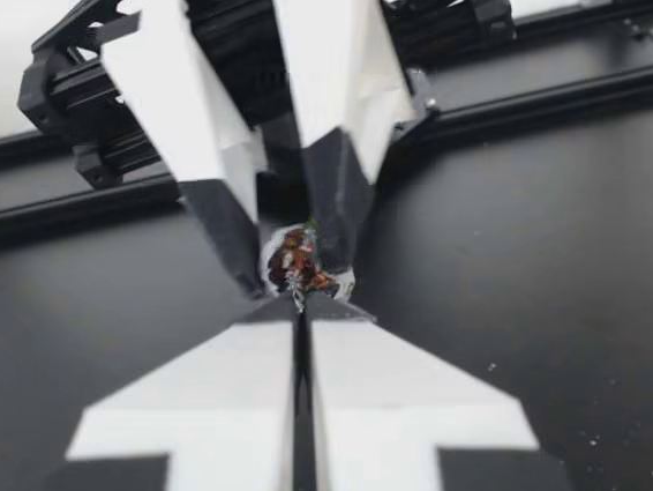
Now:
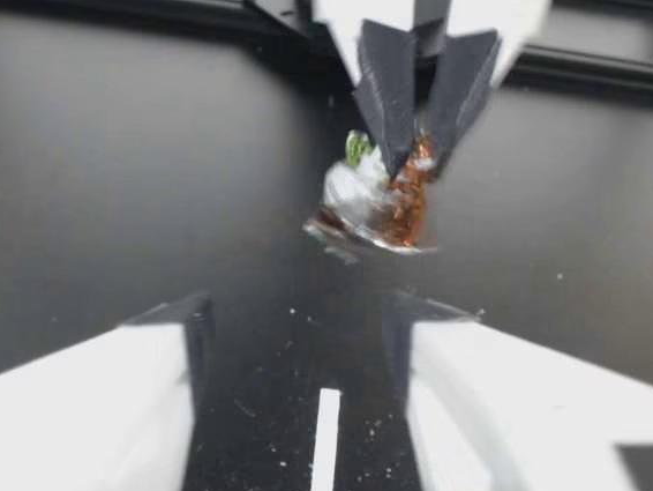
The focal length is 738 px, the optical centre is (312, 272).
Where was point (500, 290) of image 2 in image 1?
[505, 340]
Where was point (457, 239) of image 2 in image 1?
[454, 307]
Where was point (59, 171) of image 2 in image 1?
[90, 369]
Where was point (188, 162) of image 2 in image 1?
[198, 322]
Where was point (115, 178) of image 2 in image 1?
[139, 359]
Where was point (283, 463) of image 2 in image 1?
out of view
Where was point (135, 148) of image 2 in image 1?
[150, 326]
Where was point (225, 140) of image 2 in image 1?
[226, 290]
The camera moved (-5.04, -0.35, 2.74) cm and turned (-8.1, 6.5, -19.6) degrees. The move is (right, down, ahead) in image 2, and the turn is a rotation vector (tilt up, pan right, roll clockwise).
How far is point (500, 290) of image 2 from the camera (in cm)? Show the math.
Match in image 1: (505, 340)
Lens distortion: small
Without the rotation = (505, 340) rotated by (8.1, -6.5, 19.6) degrees = (403, 282)
Disparity in x = 403 − 500 = -97 px
Pixels from centre = 403 − 312 = 91 px
Depth = (focal length × move right − pixels from centre × move ahead) / disparity = (738 × (-5.04) − 91 × 2.74) / (-97) = (-3719.52 − 249.34) / (-97) = -3968.86 / (-97) = 40.9 cm
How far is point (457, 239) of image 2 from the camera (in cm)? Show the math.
Match in image 1: (454, 307)
Lens distortion: small
Without the rotation = (454, 307) rotated by (8.1, -6.5, 19.6) degrees = (368, 236)
Disparity in x = 368 − 457 = -89 px
Pixels from centre = 368 − 312 = 56 px
Depth = (focal length × move right − pixels from centre × move ahead) / disparity = (738 × (-5.04) − 56 × 2.74) / (-89) = (-3719.52 − 153.44) / (-89) = -3872.96 / (-89) = 43.5 cm
